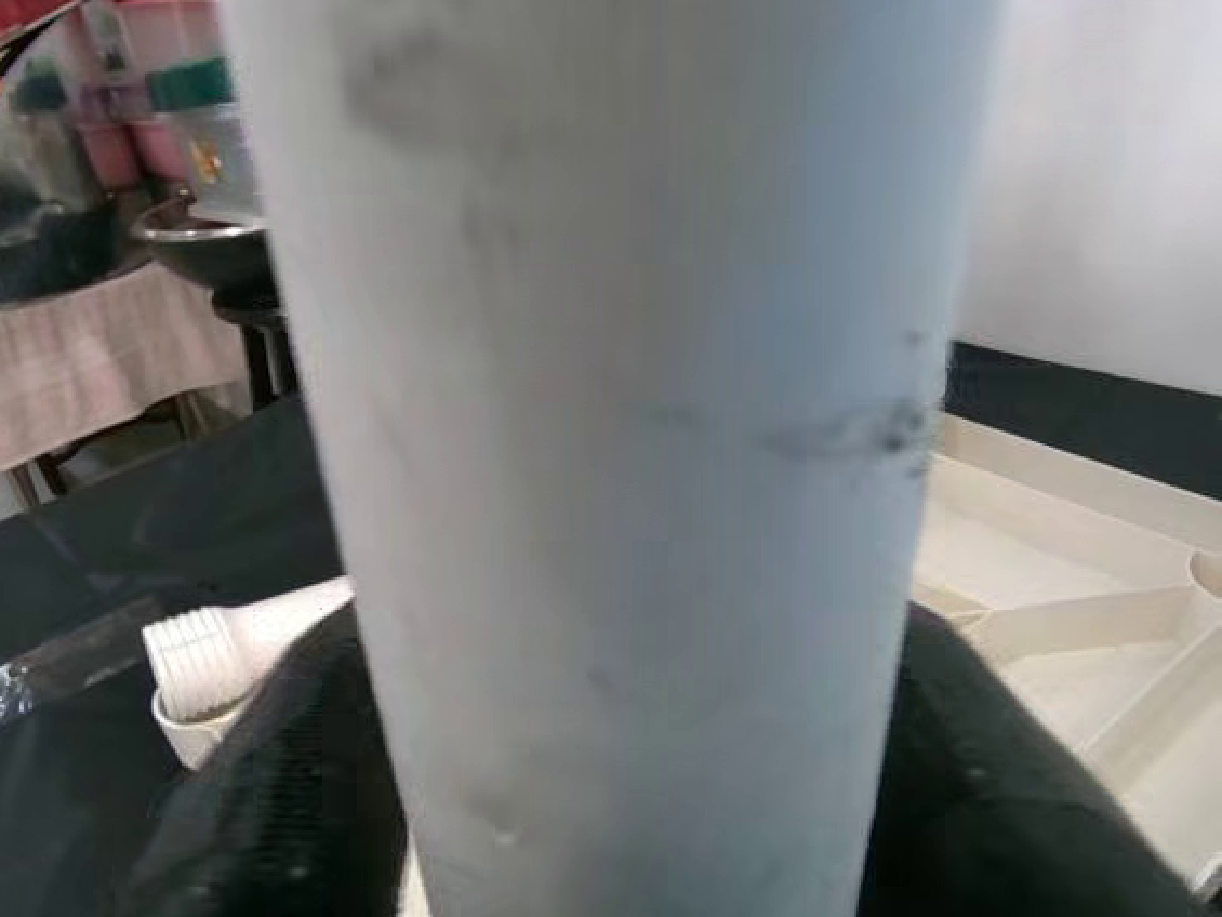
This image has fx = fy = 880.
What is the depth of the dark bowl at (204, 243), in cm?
97.9
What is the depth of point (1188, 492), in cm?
50.2
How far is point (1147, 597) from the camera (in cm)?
41.1
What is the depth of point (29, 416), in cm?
104.0
